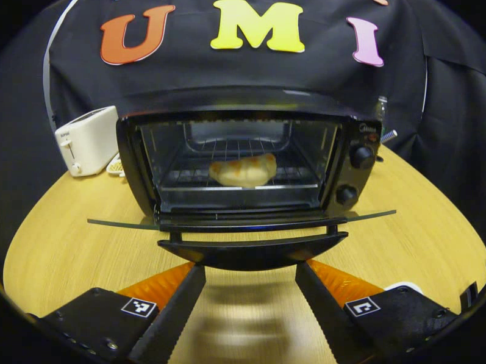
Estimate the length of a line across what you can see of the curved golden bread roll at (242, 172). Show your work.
True size ≈ 8.5 cm
Endpoints: (212, 178), (276, 167)
Size in pixels = √((276 - 212)² + (178 - 167)²) = 65 px
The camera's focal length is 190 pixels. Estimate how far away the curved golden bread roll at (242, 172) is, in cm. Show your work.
Depth = focal length · true size / size in pixels = 190 · 8.5 / 65 = 24.8 cm
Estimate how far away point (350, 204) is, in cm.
24.7
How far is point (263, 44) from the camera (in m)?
0.49
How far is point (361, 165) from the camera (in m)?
0.21
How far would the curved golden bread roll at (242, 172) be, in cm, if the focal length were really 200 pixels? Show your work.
Depth = focal length · true size / size in pixels = 200 · 8.5 / 65 = 26.2 cm
